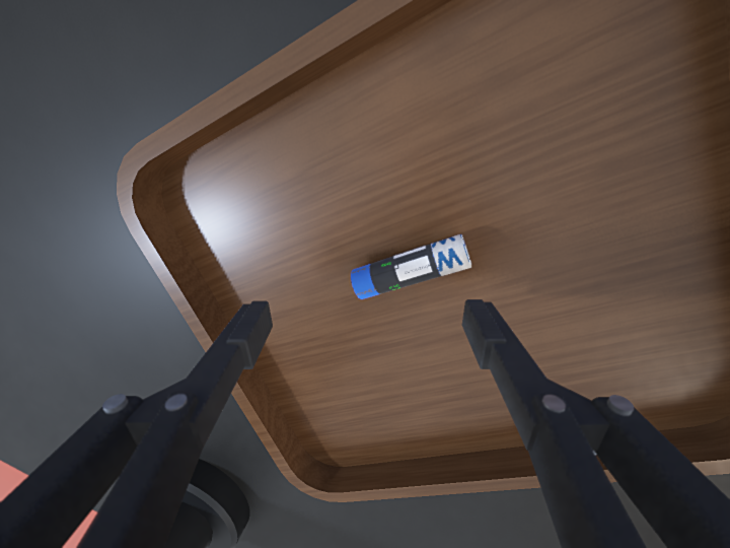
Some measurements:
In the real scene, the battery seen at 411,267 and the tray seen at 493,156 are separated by 0.053 m, point to point.
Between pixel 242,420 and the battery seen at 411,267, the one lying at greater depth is pixel 242,420.
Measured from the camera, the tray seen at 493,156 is 0.120 m away.
